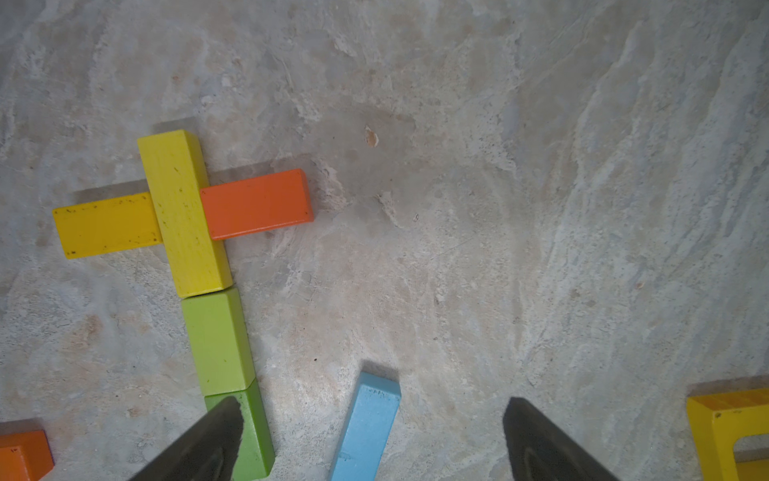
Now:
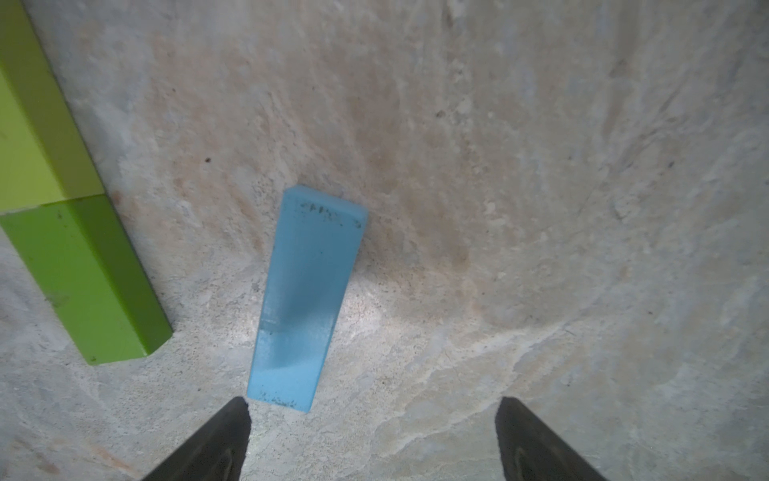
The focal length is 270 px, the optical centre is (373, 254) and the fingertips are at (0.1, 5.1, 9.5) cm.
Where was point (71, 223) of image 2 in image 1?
[244, 400]
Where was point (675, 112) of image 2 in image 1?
[546, 337]
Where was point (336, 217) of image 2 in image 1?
[386, 396]
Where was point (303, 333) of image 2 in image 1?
[365, 459]
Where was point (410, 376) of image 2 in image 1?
out of view
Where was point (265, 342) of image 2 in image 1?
[341, 465]
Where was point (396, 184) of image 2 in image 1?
[414, 370]
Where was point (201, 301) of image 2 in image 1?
[297, 436]
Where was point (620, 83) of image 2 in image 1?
[518, 326]
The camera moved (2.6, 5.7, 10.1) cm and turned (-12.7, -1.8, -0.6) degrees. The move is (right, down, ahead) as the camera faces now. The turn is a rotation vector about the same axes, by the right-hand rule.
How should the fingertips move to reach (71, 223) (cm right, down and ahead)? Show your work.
Match in image 1: (244, 400)
Lens distortion: small
Corrected for the turn = (244, 400) rotated by (12.7, 1.8, 0.6) degrees = (264, 327)
Parallax in x = 264 - 71 = 193 px
Pixels from centre = 264 - 373 = -109 px
Depth = (focal length * move right - pixels from centre * move ahead) / parallax = (270 * 2.6 - (-109) * 10.1) / 193 = (702 - (-1100.9)) / 193 = 1802.9 / 193 = 9.3 cm
Right of the camera = (x - centre x) * depth / focal length = (71 - 373) * 9.3 / 270 = -10.4 cm
Down from the camera = (y - centre y) * depth / focal length = (223 - 254) * 9.3 / 270 = -1.1 cm
Offset = (right, down, depth) - fingertips = (-10.4, -1.1, 9.3) - (0.1, 5.1, 9.5) = (-10.5, -6.2, -0.2) cm
Between the fingers? no
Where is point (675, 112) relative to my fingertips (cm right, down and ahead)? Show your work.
Match in image 1: (546, 337)
Lens distortion: small, but non-square pixels can throw off triangulation
Depth: about 9.0 cm
Right of the camera: about 10.1 cm
Down from the camera: about -4.4 cm
Offset = (right, down, depth) - fingertips = (10.1, -4.4, 9.0) - (0.1, 5.1, 9.5) = (10.0, -9.5, -0.5) cm
Between the fingers? no
